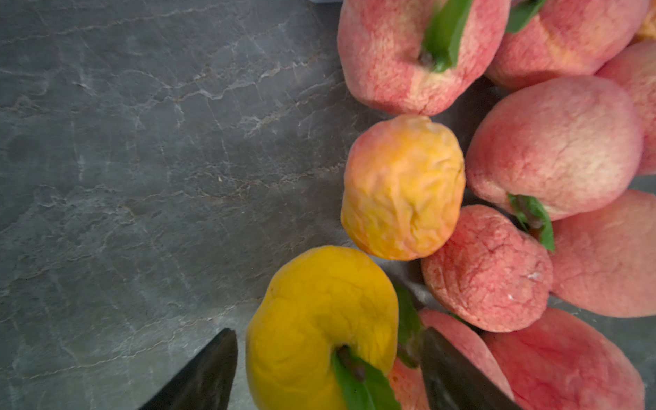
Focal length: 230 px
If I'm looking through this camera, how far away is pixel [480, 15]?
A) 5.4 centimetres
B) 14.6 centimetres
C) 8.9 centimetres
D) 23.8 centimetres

C)

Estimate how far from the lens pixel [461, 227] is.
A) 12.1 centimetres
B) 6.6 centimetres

A)

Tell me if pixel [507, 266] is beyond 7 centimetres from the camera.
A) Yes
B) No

A)

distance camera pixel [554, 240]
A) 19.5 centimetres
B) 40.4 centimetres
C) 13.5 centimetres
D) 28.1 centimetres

C)

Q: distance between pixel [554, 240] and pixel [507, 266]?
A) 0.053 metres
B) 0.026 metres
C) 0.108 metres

A)

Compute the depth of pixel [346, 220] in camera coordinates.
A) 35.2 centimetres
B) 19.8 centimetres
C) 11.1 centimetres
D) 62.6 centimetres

C)

